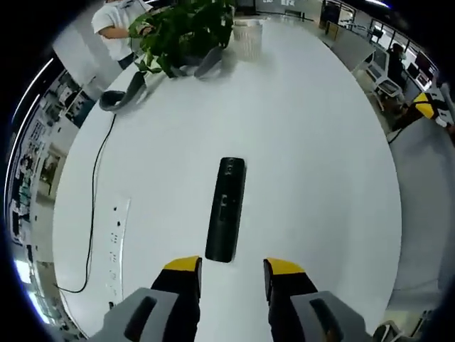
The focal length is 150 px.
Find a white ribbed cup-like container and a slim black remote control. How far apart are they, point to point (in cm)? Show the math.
White ribbed cup-like container: at (245, 53), depth ≈ 32.2 cm
Slim black remote control: at (226, 206), depth ≈ 20.9 cm
Gap in the image plane ≈ 41.6 cm
Depth gap = 32.2 - 20.9 = 11.3 cm
Distance = √(gap in the image plane² + depth gap²) = √(41.6² + 11.3²) = 43.1 cm
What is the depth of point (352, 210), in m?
0.196
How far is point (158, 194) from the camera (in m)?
0.239
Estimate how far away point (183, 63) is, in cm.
31.5
